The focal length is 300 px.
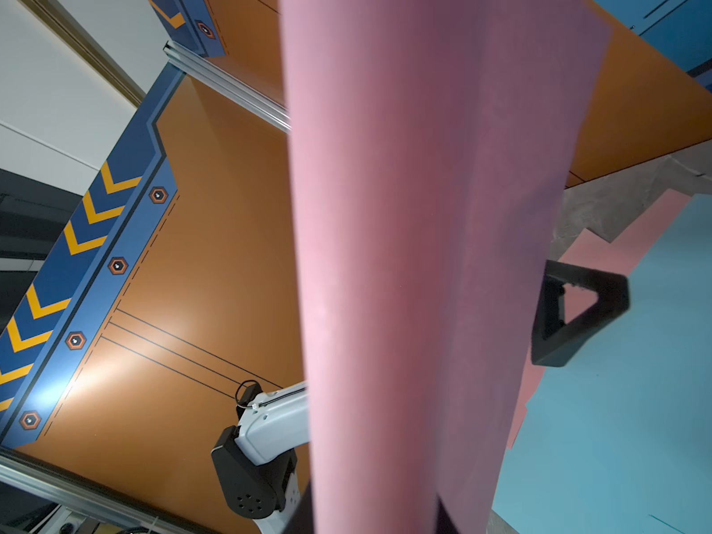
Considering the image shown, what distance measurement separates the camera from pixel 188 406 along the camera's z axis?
0.82 metres

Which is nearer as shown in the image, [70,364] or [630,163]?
[630,163]

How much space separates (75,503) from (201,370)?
1.242 ft

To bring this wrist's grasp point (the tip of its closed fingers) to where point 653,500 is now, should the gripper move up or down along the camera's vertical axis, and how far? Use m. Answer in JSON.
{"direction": "down", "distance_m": 0.130}

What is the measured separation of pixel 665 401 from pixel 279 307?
772 millimetres

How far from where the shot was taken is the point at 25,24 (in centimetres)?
142.9

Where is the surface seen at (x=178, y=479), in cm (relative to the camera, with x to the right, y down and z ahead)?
(-45.8, 51.4, 80.9)

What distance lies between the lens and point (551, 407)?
0.36m

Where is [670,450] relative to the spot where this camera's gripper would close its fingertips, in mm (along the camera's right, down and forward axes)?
(259, 94, 145)

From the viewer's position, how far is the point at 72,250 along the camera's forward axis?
2.592 ft

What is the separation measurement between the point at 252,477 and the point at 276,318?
0.49 meters

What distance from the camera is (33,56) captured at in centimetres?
152.1

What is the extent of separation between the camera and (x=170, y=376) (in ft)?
2.67

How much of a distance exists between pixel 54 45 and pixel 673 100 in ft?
8.01

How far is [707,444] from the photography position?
0.730 feet

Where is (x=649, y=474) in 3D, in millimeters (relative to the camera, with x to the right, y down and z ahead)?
(251, 165, 247)

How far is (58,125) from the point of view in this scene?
1794 mm

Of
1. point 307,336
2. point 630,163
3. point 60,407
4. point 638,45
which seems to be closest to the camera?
point 307,336

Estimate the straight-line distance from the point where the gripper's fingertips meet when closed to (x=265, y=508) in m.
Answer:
0.40

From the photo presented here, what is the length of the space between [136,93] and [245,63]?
2.06 metres

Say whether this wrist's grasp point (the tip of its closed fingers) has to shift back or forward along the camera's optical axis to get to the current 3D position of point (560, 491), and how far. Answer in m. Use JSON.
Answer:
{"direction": "forward", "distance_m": 0.212}

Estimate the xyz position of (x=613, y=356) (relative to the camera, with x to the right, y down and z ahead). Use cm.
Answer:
(28.2, 9.1, 31.5)

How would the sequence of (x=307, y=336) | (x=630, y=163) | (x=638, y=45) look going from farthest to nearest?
(x=630, y=163), (x=638, y=45), (x=307, y=336)

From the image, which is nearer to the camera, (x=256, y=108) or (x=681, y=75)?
(x=681, y=75)

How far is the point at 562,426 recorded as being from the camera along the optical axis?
0.34 metres

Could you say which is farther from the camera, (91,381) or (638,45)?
(91,381)

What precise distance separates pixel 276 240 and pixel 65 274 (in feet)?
1.70
